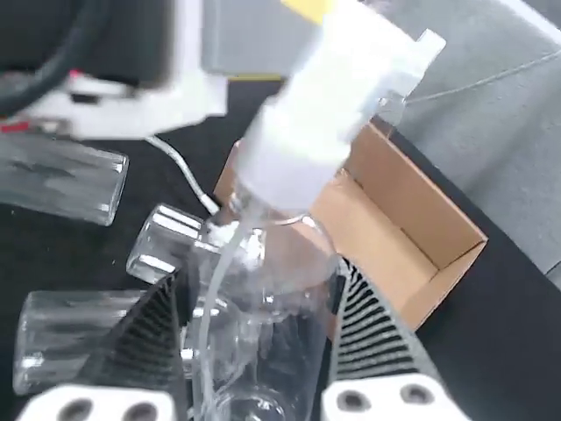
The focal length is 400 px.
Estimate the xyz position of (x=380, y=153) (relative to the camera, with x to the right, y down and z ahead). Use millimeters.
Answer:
(92, -46, 350)

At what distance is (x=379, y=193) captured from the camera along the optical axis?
0.364 metres

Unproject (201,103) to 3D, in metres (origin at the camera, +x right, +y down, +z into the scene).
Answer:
(-0.014, -0.019, 0.073)

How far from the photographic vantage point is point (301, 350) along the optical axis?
0.119 metres

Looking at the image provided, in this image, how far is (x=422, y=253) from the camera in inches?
13.86

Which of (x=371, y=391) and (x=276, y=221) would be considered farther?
(x=276, y=221)

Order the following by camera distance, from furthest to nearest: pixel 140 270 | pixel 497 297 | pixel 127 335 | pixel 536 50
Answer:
1. pixel 536 50
2. pixel 497 297
3. pixel 140 270
4. pixel 127 335

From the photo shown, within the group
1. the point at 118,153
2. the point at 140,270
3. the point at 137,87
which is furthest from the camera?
the point at 118,153

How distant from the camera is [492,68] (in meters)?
0.528

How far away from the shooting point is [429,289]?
0.300m

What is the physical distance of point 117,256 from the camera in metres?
0.231

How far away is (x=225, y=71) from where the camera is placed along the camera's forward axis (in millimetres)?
72

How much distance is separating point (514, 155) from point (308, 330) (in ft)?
1.875

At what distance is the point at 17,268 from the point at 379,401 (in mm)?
201

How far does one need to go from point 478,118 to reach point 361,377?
0.573 m

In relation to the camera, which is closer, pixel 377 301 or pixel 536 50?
pixel 377 301

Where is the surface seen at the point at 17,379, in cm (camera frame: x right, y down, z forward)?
(-11.1, 7.5, 17.1)

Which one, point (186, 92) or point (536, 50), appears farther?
point (536, 50)

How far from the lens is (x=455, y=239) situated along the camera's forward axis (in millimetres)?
336

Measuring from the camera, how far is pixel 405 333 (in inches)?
3.58

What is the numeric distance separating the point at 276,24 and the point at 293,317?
75mm

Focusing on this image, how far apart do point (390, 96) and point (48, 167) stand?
0.783 ft

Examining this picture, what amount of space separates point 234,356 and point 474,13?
0.554 meters
